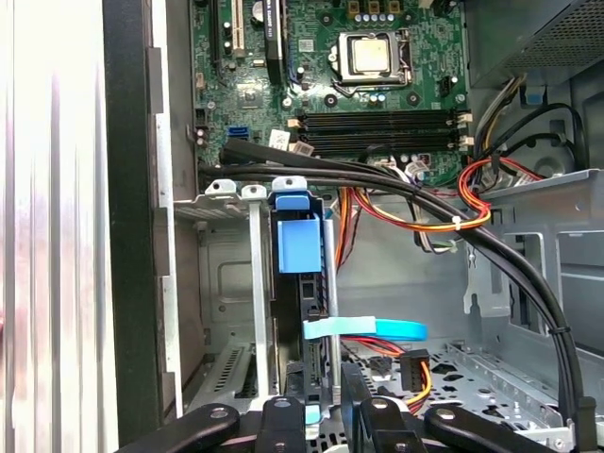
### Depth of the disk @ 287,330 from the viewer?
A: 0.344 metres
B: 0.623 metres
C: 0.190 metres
C: 0.190 metres

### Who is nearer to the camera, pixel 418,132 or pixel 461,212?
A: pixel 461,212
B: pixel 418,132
A: pixel 461,212

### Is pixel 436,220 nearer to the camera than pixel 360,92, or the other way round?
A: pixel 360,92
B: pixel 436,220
B: pixel 436,220

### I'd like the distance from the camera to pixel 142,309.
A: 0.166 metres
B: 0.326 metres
A: 0.166 metres

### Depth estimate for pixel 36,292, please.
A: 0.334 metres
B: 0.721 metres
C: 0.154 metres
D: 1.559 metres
A: 0.334 metres

